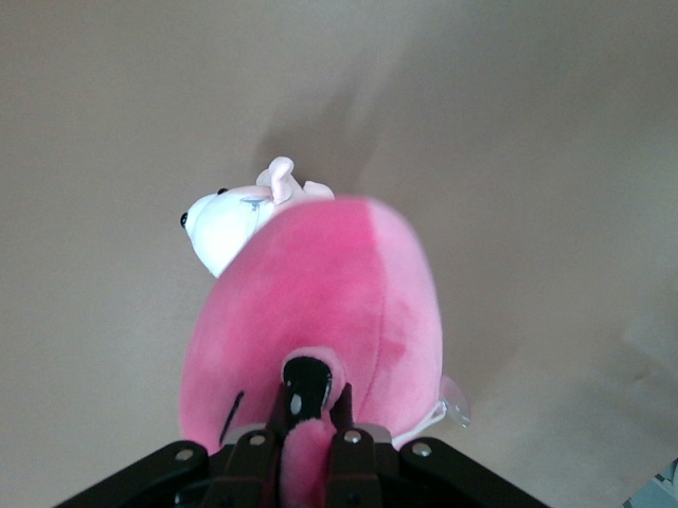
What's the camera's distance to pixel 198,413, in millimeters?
191
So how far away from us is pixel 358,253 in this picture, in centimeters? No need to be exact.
21
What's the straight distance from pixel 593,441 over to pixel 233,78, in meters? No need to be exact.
0.75
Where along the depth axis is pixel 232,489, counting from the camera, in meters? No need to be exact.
0.09
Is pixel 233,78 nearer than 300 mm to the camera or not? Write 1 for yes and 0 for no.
0
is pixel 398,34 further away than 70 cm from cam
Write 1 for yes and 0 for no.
0
